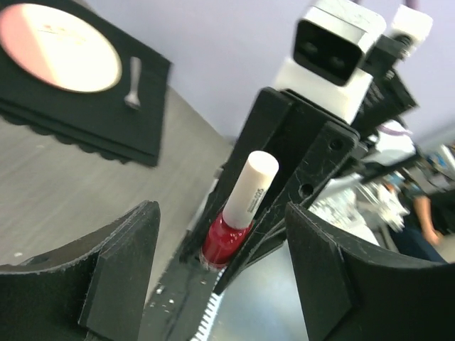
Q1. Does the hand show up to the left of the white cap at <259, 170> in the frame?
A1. Yes.

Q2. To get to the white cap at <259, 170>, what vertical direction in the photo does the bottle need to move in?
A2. Up.

